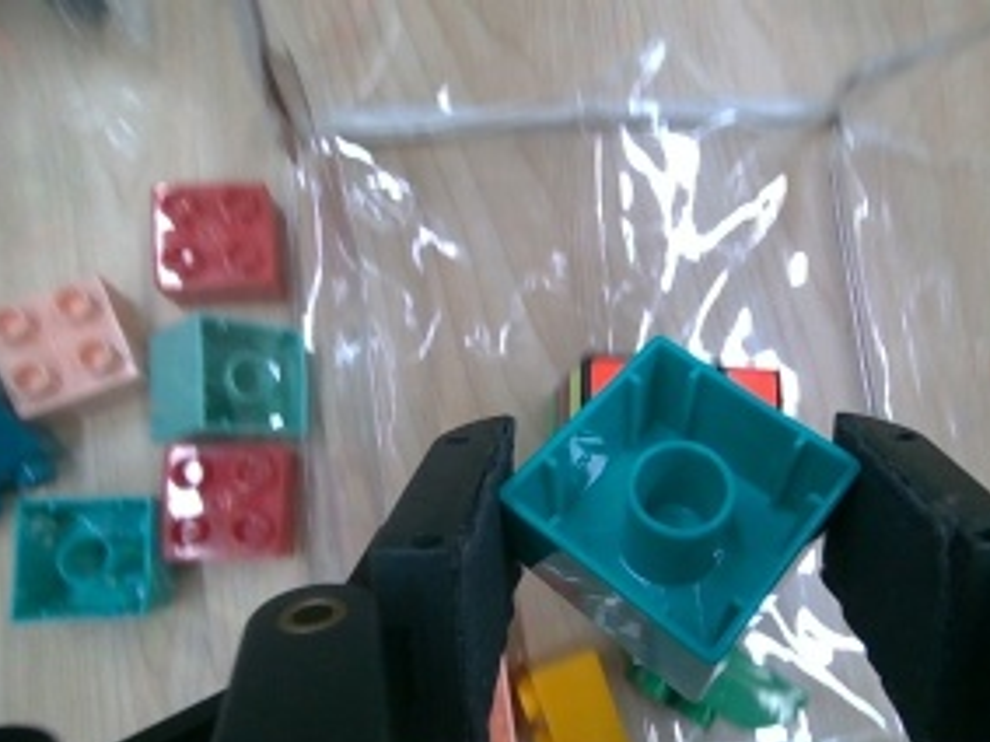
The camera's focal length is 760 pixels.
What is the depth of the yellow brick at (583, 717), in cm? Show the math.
Physical span ≈ 2.4 cm
Endpoints: (534, 734), (617, 706)
Span in the image = sqrt((617 - 534)^2 + (734 - 706)^2) = 88 px
Distance = focal length * physical span / span in the image = 760 * 2.4 / 88 = 20.7 cm
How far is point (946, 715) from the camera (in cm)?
7.3
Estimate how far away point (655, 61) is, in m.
0.280
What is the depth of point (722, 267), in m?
0.272
